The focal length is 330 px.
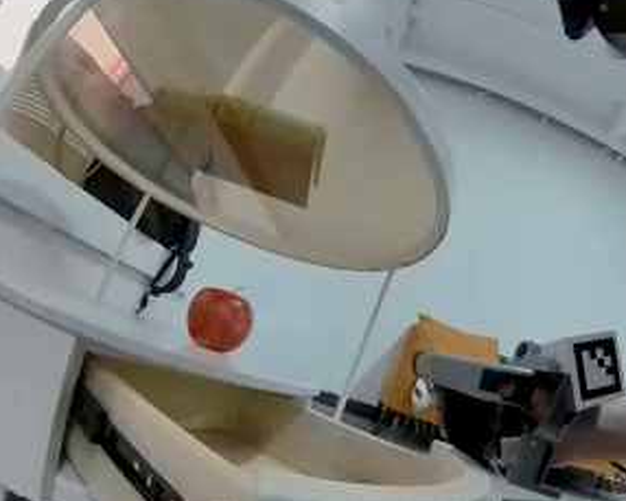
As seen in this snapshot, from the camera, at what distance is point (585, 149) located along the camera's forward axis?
235.1cm

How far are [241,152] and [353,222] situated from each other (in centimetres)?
19.3

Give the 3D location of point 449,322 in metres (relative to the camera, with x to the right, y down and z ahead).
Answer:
(0.863, 0.432, 1.943)

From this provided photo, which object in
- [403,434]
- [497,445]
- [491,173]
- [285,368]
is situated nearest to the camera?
[497,445]

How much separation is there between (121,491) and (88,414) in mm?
67

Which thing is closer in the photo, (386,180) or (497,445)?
(497,445)

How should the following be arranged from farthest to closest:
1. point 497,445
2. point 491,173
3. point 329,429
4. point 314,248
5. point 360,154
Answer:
point 491,173, point 314,248, point 360,154, point 329,429, point 497,445

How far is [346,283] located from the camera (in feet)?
6.906

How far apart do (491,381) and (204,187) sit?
57.0 cm

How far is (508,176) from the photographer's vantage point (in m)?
2.304

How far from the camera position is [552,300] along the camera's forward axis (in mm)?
1914

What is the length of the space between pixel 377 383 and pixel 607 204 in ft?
7.837

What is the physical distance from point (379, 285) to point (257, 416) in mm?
1758

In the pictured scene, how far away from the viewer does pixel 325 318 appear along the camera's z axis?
6.682 ft

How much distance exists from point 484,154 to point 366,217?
2350 mm

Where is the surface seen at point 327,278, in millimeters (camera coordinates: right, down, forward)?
(88, 177, 2128)

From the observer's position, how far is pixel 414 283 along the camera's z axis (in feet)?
6.769

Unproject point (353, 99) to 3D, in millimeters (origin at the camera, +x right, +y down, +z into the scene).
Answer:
(32, -136, 299)

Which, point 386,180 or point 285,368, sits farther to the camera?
point 285,368

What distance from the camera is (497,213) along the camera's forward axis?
219.6 cm

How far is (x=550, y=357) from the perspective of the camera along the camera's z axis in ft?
0.765

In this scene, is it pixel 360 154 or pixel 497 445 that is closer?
pixel 497 445

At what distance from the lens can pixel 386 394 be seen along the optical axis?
133.8 cm
